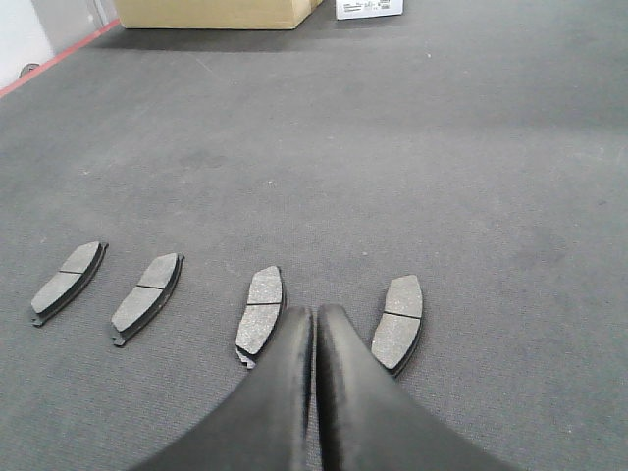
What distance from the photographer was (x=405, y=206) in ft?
1.772

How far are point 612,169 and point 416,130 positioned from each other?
23.4 cm

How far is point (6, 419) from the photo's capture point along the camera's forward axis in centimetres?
40.3

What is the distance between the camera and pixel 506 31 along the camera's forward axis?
0.873 metres

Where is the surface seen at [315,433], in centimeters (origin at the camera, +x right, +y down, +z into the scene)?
(0.2, 13.6, 30.9)

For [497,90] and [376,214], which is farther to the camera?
[497,90]

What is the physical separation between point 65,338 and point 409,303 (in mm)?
322

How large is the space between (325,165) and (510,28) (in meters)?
0.510

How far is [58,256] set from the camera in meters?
0.553

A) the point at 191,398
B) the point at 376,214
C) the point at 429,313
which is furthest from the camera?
the point at 376,214

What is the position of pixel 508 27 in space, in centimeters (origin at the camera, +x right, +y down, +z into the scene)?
(35.6, -34.8, 88.7)

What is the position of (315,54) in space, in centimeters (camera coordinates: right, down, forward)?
(0.5, -31.0, 91.1)

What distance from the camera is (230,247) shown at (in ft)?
1.726

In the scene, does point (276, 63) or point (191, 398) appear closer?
point (191, 398)

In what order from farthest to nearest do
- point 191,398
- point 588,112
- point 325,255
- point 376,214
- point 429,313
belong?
point 588,112 > point 376,214 > point 325,255 > point 429,313 > point 191,398

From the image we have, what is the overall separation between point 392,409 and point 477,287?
38.9cm

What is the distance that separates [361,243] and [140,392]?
24.7 cm

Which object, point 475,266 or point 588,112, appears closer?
point 475,266

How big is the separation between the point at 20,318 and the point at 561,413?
0.491 meters

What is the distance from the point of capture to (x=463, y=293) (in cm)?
43.6

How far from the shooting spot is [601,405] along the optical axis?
34.6cm

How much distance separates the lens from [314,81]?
2.687 feet

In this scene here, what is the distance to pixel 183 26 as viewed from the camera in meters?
1.109
